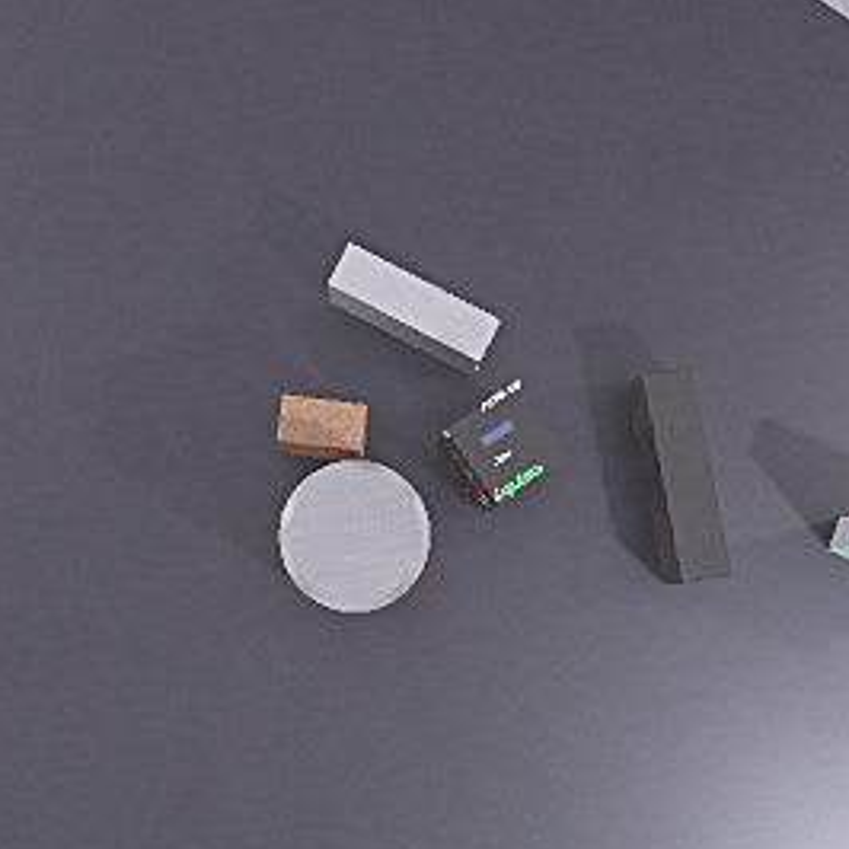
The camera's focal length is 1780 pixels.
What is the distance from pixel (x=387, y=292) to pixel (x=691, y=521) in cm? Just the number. 18.2
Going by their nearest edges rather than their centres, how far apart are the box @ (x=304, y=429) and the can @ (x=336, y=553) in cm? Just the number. 0.7
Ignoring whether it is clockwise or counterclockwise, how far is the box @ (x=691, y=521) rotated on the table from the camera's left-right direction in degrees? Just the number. 80
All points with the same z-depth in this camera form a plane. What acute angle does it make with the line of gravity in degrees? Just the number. 84
